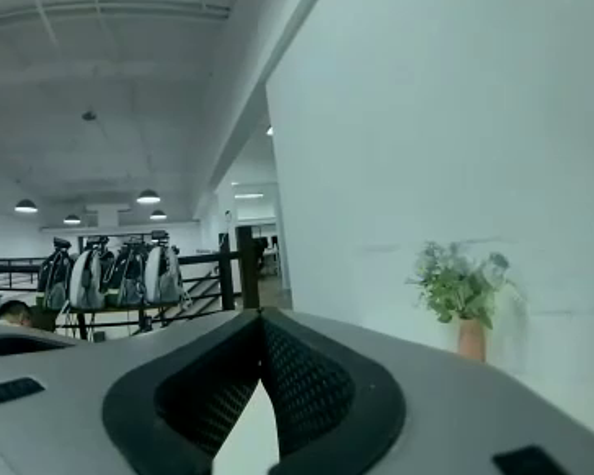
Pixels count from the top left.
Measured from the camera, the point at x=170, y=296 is 1.58 m away.
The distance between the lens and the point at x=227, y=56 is 2.02 m.
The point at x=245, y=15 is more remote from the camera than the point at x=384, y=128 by 0.79 m.
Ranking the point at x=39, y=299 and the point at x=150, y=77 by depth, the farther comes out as the point at x=150, y=77.
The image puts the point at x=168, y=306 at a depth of 1.58 m.
